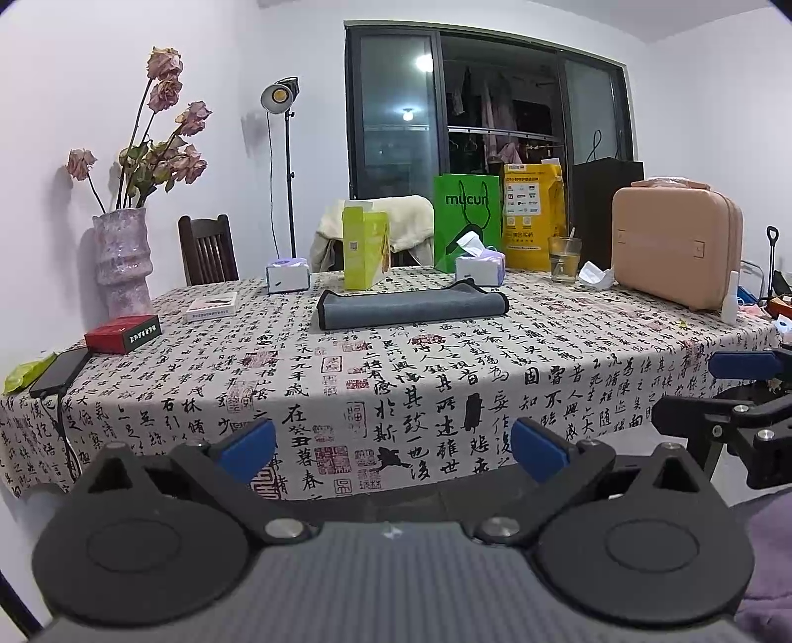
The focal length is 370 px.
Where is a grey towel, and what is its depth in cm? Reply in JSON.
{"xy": [413, 307], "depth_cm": 54.5}
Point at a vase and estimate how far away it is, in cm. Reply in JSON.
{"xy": [121, 259], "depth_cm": 57.7}
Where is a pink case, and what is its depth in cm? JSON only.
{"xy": [675, 247], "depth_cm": 55.2}
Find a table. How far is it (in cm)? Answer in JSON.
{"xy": [396, 376], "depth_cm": 37.3}
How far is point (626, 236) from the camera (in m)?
0.69
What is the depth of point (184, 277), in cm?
111.3
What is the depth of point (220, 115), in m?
1.37
